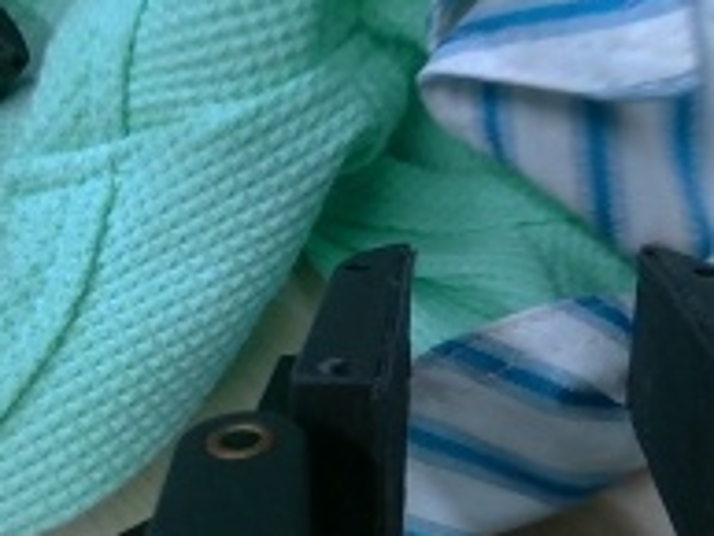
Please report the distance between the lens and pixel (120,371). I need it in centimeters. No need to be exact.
Estimated at 13 cm.
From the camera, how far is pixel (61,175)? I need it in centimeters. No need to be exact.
Depth: 14 cm.
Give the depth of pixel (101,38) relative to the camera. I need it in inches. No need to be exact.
Estimated at 5 in.
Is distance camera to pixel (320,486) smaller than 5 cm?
No.
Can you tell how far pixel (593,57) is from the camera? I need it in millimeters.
Around 102 mm.
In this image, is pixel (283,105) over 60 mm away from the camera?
Yes.
